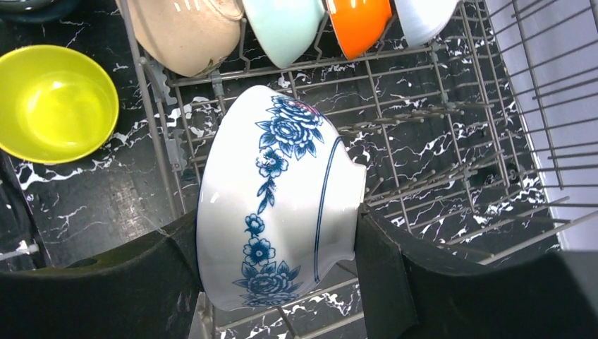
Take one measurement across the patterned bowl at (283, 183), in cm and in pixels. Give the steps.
True size: about 9.3 cm
Opposite edges: (263, 305), (296, 99)
Size in pixels = sqrt((296 - 263)^2 + (305 - 99)^2) = 209 px
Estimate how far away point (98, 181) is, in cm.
34.0
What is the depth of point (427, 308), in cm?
6.4
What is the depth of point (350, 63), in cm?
43.5
